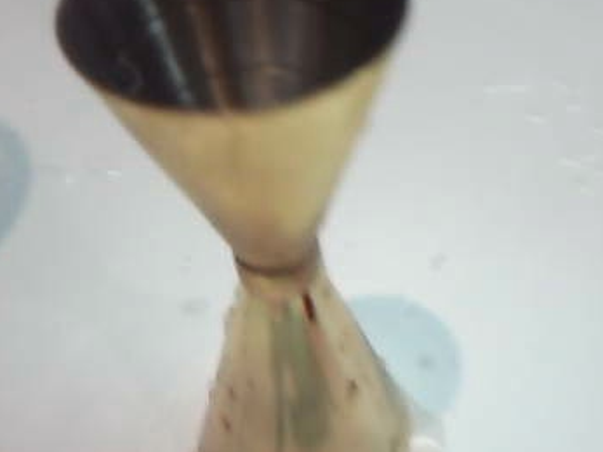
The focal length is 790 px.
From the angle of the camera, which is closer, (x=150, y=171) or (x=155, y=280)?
(x=155, y=280)

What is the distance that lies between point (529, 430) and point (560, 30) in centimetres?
17.2

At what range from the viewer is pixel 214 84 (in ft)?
0.373

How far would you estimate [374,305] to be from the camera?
220mm

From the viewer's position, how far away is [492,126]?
26.6 centimetres

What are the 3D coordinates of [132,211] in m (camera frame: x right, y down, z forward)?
(-0.051, -0.004, 0.251)

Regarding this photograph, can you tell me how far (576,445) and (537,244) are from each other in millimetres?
65

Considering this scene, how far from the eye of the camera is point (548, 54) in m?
0.290

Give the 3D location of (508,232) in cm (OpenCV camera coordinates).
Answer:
(6.2, 0.2, 23.4)

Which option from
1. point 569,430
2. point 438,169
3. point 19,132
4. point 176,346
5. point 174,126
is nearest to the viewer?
point 174,126

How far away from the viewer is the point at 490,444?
189 millimetres

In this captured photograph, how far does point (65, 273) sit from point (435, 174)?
4.57 inches

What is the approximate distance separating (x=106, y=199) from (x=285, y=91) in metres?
0.153

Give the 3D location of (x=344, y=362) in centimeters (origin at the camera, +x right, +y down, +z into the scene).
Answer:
(0.9, 2.7, 15.6)

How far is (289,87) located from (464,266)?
0.418 ft

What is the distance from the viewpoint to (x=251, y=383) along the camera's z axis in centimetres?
15.3

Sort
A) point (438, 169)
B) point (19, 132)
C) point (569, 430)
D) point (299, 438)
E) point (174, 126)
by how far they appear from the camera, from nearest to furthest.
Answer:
1. point (174, 126)
2. point (299, 438)
3. point (569, 430)
4. point (438, 169)
5. point (19, 132)

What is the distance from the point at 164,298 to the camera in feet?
0.745

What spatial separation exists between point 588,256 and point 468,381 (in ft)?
0.188

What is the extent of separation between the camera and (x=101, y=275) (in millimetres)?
234

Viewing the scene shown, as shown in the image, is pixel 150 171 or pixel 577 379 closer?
pixel 577 379

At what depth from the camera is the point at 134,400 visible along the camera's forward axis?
20.5 cm

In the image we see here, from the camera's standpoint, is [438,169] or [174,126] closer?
[174,126]
